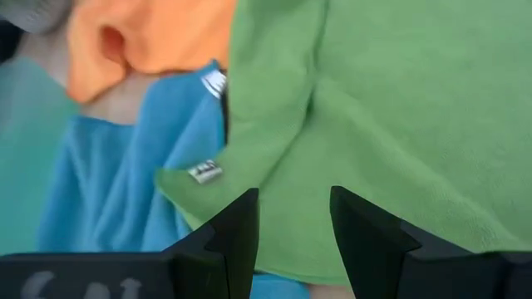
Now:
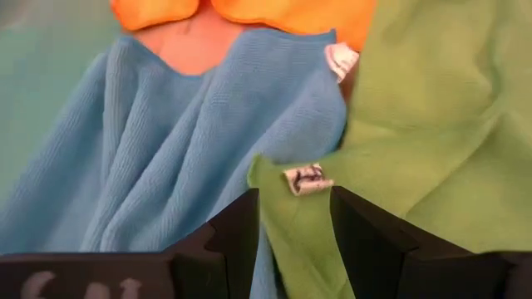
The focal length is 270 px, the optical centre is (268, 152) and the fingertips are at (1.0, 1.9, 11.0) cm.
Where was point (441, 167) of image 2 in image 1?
[285, 137]
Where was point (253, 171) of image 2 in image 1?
[159, 180]
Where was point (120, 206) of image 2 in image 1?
[97, 224]
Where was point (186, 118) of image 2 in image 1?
[126, 157]
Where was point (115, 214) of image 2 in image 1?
[95, 230]
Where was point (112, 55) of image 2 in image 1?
[70, 132]
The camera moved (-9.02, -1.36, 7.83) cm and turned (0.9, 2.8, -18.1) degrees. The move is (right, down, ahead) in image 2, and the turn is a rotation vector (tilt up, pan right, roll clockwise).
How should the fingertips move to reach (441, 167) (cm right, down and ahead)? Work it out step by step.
Same point in image 1: (285, 137)
Lens distortion: small
With the camera's turn undone = (285, 137) rotated by (-0.9, -2.8, 18.1) degrees = (275, 145)
Parallax in x = 275 - 441 = -166 px
Pixels from centre = 275 - 268 = 7 px
Depth = (focal length * move right - pixels from centre * move ahead) / parallax = (270 * (-9.02) - 7 * 7.83) / (-166) = (-2435.4 - 54.81) / (-166) = -2490.21 / (-166) = 15.0 cm
Right of the camera = (x - centre x) * depth / focal length = (441 - 268) * 15.0 / 270 = 9.6 cm
Down from the camera = (y - centre y) * depth / focal length = (167 - 152) * 15.0 / 270 = 0.8 cm
Offset = (right, down, depth) - fingertips = (9.6, 0.8, 15.0) - (1.0, 1.9, 11.0) = (8.6, -1.1, 4.0) cm
If I closed now, would that point be between the fingertips? no
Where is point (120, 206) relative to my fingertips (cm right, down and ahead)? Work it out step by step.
Same point in image 1: (97, 224)
Lens distortion: small
With the camera's turn undone = (97, 224) rotated by (-0.9, -2.8, 18.1) degrees = (62, 170)
Parallax in x = 62 - 120 = -58 px
Pixels from centre = 62 - 268 = -206 px
Depth = (focal length * move right - pixels from centre * move ahead) / parallax = (270 * (-9.02) - (-206) * 7.83) / (-58) = (-2435.4 - (-1612.98)) / (-58) = -822.42 / (-58) = 14.2 cm
Right of the camera = (x - centre x) * depth / focal length = (120 - 268) * 14.2 / 270 = -7.8 cm
Down from the camera = (y - centre y) * depth / focal length = (206 - 152) * 14.2 / 270 = 2.8 cm
Offset = (right, down, depth) - fingertips = (-7.8, 2.8, 14.2) - (1.0, 1.9, 11.0) = (-8.8, 0.9, 3.2) cm
If I closed now, would that point be between the fingertips? no
